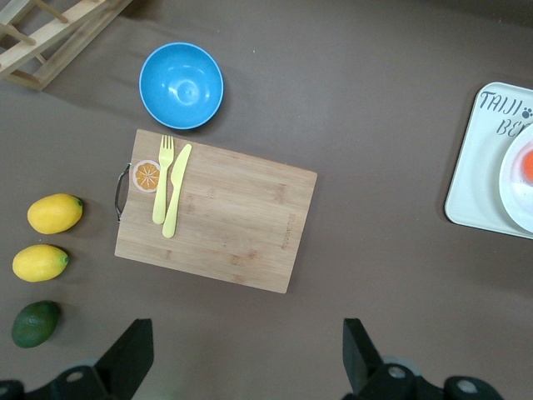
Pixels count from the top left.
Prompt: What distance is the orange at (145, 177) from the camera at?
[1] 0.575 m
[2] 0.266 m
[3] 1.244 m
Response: 1

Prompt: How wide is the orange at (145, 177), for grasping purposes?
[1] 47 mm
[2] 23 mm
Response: 1

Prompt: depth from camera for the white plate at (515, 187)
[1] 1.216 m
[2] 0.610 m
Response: 2

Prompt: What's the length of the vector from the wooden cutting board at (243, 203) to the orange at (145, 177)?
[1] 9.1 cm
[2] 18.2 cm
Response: 2

